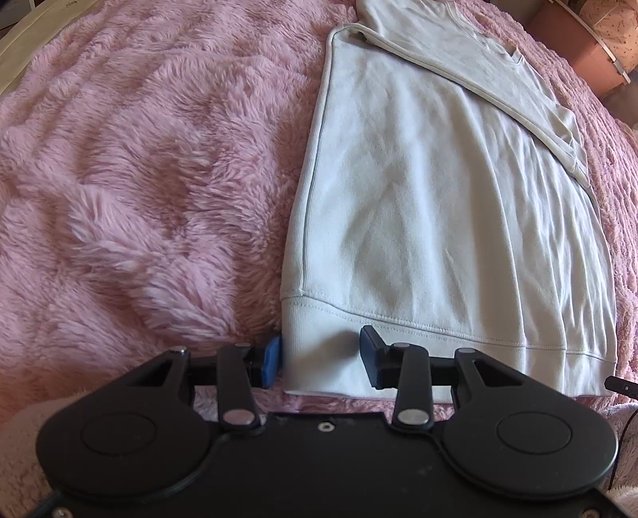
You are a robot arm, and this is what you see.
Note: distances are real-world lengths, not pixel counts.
Query: How far is the point at (175, 62) from the point at (140, 306)?
Result: 7.3in
Query: farther from camera: the point at (238, 18) or the point at (483, 366)?
Result: the point at (238, 18)
Query: Next: depth of the point at (175, 62) minus depth of the point at (140, 306).
Result: 1.8in
Query: Which sits closer to the camera, the point at (530, 322) or the point at (237, 263), in this frame?
Result: the point at (237, 263)
Query: Looking at this photo, what's the depth of the point at (197, 283)?
Result: 5.6in
Query: what's the real distance the point at (238, 18) to the point at (530, 322)
Result: 15.7in
